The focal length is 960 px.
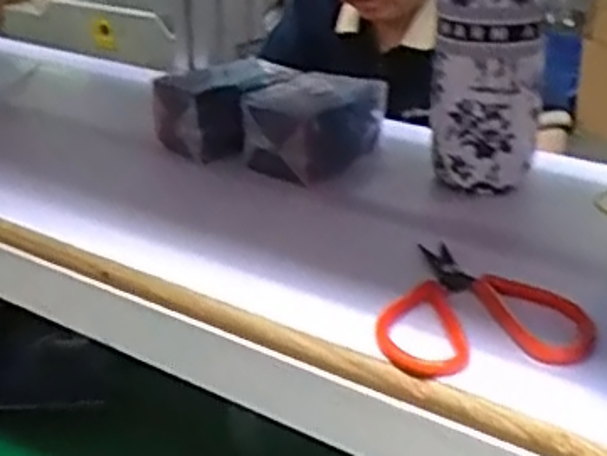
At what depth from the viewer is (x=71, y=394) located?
0.822m

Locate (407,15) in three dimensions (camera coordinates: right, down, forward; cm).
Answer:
(12.3, -24.9, 113.4)

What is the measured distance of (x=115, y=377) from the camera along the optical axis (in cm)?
84.7

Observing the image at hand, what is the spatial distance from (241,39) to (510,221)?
37.2cm

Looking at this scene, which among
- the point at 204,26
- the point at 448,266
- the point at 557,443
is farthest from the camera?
the point at 204,26

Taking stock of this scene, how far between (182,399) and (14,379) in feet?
0.459

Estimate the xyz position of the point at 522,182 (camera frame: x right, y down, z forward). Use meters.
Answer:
(0.136, -0.028, 0.594)

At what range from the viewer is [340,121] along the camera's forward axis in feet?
2.031

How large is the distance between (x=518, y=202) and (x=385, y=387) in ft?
0.694

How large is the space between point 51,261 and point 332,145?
194mm

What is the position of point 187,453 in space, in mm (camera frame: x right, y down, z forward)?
(-105, 204, 874)

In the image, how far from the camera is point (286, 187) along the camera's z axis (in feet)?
2.064

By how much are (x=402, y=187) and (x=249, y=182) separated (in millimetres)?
104

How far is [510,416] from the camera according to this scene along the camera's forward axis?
39.2cm

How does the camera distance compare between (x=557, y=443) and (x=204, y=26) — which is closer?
(x=557, y=443)

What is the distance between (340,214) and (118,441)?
1.153 ft

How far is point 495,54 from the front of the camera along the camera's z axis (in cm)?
55.0

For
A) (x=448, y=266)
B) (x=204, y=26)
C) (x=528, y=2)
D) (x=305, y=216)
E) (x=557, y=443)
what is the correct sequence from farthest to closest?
1. (x=204, y=26)
2. (x=305, y=216)
3. (x=528, y=2)
4. (x=448, y=266)
5. (x=557, y=443)

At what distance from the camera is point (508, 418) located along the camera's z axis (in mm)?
392

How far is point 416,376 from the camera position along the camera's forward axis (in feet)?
1.363

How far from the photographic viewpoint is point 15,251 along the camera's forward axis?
1.799ft

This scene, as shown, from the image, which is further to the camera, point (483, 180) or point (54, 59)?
point (54, 59)

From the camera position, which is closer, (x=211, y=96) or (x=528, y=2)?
(x=528, y=2)
